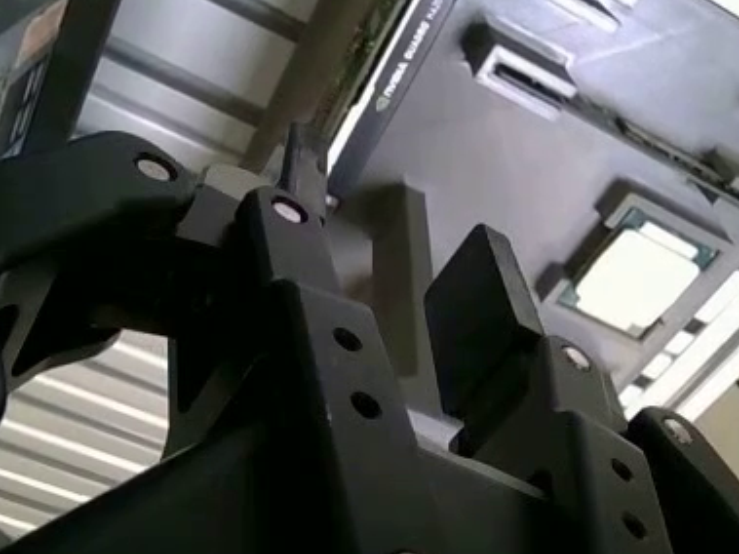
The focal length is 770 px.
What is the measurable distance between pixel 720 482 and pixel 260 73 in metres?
0.238

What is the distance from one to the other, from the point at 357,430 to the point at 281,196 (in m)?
0.051

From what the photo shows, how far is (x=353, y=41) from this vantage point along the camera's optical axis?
0.814 feet

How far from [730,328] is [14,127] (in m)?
0.326

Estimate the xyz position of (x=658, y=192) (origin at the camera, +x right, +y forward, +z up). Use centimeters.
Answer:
(12.0, 32.1, 3.6)

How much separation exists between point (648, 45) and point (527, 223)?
8.6cm

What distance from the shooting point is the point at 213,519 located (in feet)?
0.226

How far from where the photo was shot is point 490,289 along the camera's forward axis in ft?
0.456

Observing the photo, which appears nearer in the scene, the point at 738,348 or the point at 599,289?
the point at 599,289

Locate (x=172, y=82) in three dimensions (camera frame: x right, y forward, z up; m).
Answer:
(-0.078, 0.301, 0.077)

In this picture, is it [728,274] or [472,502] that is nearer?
[472,502]

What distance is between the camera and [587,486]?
8.8 cm

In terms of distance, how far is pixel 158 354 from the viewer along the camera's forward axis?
38.1 centimetres

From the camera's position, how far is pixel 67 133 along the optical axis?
0.290 meters

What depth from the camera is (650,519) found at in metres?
0.089

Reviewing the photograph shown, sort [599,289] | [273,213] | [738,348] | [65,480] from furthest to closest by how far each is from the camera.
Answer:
1. [65,480]
2. [738,348]
3. [599,289]
4. [273,213]

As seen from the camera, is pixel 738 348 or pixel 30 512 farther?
pixel 30 512

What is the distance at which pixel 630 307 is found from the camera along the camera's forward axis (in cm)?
33.7

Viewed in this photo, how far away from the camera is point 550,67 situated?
0.278 metres

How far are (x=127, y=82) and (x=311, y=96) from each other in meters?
0.073

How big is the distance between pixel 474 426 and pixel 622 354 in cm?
27.0

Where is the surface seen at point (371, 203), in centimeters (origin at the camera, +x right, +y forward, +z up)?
(0.1, 32.4, 3.1)

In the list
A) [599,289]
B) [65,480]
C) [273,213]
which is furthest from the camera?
[65,480]
